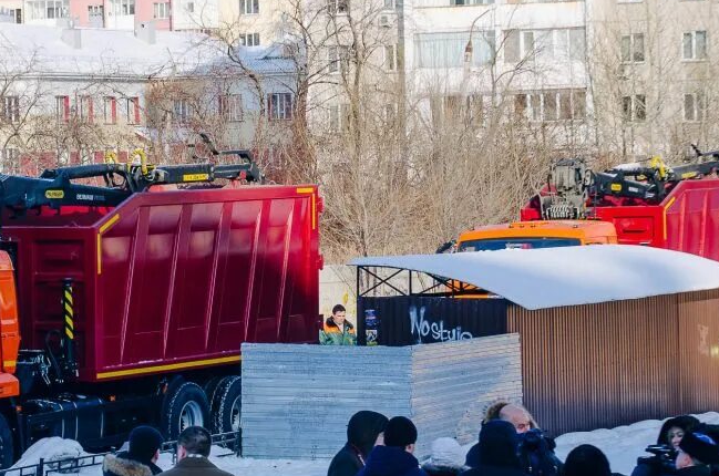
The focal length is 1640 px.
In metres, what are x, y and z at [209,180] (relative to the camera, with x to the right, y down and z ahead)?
(-1.93, -0.74, 21.06)

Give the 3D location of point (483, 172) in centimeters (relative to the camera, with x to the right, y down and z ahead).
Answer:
(283, -151, 3756)

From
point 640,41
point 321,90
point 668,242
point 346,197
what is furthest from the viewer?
point 640,41

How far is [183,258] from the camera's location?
19181 millimetres

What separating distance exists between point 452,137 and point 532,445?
1115 inches

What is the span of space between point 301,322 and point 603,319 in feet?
13.3

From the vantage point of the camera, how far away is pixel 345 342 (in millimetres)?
20389

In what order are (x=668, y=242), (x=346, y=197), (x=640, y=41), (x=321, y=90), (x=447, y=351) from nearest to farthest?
(x=447, y=351) → (x=668, y=242) → (x=346, y=197) → (x=321, y=90) → (x=640, y=41)

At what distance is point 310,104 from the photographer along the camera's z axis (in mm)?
39620

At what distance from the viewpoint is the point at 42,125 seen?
1888 inches

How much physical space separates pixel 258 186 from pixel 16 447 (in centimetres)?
520

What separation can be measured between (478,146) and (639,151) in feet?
35.9

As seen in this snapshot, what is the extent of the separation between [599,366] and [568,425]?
1039mm

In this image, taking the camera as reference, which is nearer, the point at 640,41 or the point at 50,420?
the point at 50,420

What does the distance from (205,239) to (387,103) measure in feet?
62.8

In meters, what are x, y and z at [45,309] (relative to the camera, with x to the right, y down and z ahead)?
(-3.45, 0.79, 17.92)

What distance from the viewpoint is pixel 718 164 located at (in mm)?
31059

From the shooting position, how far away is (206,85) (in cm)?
4477

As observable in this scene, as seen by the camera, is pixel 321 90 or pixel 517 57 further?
pixel 517 57

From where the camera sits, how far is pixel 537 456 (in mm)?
9368

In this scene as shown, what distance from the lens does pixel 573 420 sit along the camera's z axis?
19.4 m

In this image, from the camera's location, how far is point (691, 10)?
196ft

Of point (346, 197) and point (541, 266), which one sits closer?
point (541, 266)
